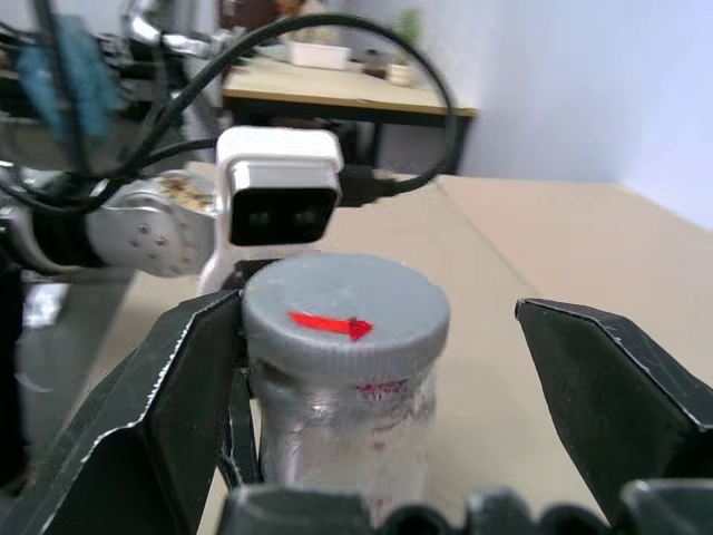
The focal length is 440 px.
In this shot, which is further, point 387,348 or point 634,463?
point 387,348

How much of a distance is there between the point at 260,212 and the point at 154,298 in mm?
238

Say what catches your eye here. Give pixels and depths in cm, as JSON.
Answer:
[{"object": "lid", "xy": [344, 314], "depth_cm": 9.5}]

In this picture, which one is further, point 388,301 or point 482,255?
point 482,255

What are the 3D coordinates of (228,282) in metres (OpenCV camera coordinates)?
(-0.052, 0.008, 0.189)

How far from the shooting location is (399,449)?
9.3 cm

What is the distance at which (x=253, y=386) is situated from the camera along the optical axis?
0.319 ft

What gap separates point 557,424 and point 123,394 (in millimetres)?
79

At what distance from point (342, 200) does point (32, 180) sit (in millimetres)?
206

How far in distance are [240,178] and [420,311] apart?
9.1cm

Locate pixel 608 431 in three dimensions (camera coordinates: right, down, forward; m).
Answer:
(0.043, 0.028, 0.072)

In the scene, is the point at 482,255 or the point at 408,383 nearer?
the point at 408,383

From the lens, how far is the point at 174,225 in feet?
0.846

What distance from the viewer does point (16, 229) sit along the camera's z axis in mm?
273

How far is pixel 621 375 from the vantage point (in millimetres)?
69

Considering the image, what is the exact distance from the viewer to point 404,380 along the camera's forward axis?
0.092m

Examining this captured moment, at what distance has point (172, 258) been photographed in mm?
266

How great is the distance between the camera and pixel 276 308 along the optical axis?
92 millimetres
